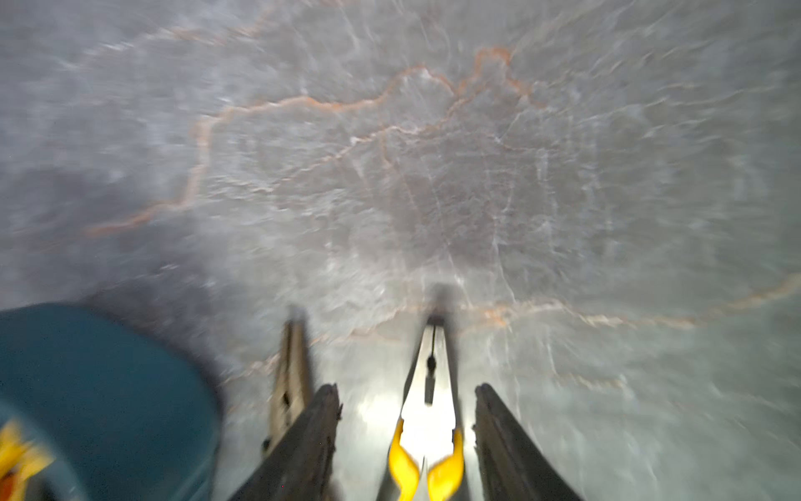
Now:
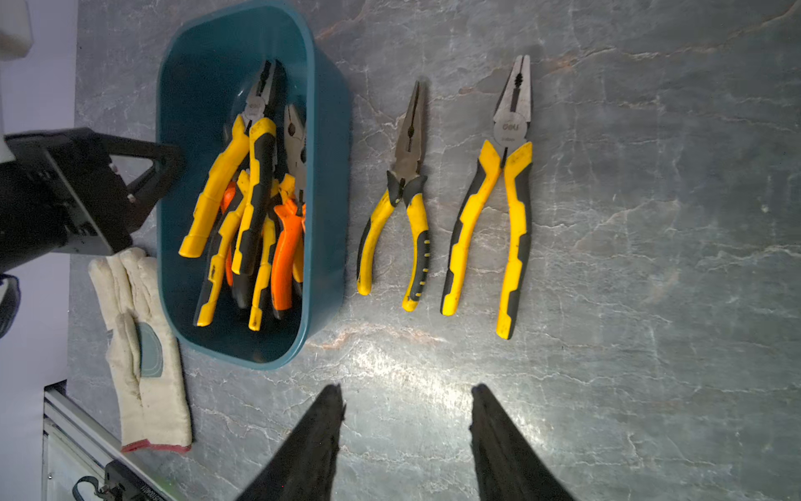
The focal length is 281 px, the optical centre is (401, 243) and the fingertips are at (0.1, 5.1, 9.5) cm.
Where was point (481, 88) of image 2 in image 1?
[382, 333]
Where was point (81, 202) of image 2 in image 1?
out of view
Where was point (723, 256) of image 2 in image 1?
out of view
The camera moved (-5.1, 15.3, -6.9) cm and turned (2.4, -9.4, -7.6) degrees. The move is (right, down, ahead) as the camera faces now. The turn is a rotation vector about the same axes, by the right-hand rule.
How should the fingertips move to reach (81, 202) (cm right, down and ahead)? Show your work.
Match in image 1: out of view, so can't triangulate
Depth by eye ≈ 15.6 cm
Right of the camera ≈ -17.9 cm
Down from the camera ≈ -2.1 cm
Offset = (right, down, depth) - fingertips = (-17.9, -2.1, 15.6) - (0.1, 5.1, 9.5) = (-18.0, -7.2, 6.1) cm
Between the fingers? no
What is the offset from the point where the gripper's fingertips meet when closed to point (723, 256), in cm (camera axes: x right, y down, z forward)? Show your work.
Match in image 1: out of view, so can't triangulate
Depth by eye ≈ 16.1 cm
Right of the camera = (x - centre x) × depth / focal length = (723 - 401) × 16.1 / 281 = 18.4 cm
Down from the camera = (y - centre y) × depth / focal length = (256 - 243) × 16.1 / 281 = 0.7 cm
Offset = (right, down, depth) - fingertips = (18.4, 0.7, 16.1) - (0.1, 5.1, 9.5) = (18.3, -4.4, 6.6) cm
Between the fingers? no
